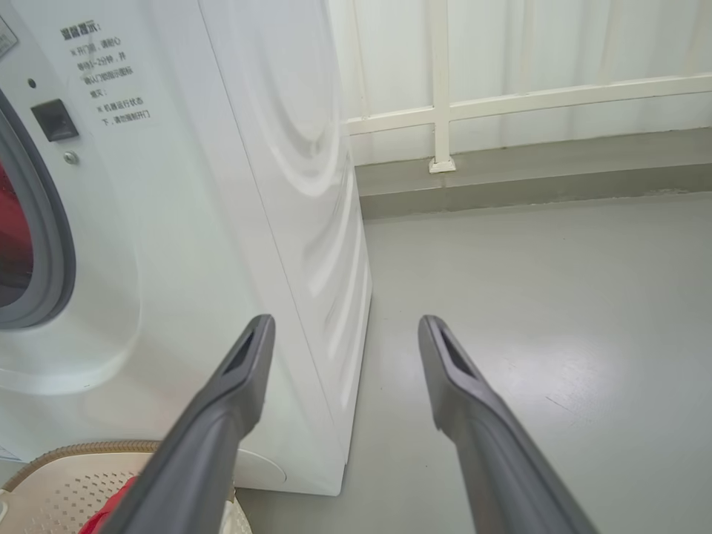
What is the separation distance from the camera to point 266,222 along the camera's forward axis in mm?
261

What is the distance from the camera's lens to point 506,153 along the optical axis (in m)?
1.066

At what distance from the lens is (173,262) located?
0.232 meters

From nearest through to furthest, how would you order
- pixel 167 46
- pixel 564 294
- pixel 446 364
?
1. pixel 446 364
2. pixel 167 46
3. pixel 564 294

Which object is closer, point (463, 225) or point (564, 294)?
point (564, 294)

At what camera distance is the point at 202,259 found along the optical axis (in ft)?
0.745

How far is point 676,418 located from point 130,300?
2.021 ft

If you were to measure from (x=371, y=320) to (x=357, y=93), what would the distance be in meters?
0.643

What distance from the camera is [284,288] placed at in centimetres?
28.8

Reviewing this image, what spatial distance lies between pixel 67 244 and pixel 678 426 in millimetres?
666

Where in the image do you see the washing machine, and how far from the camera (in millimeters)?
(194, 223), 212 millimeters

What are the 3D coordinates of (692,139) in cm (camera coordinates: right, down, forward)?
(84.3, -31.9, 93.7)

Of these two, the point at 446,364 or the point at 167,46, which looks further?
the point at 167,46

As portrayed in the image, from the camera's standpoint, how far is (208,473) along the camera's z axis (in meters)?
0.059

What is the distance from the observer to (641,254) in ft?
2.360

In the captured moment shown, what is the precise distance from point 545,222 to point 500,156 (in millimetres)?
279

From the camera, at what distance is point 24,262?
30.5cm

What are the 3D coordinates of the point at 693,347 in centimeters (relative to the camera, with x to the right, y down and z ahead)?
(47.7, 11.4, 53.5)
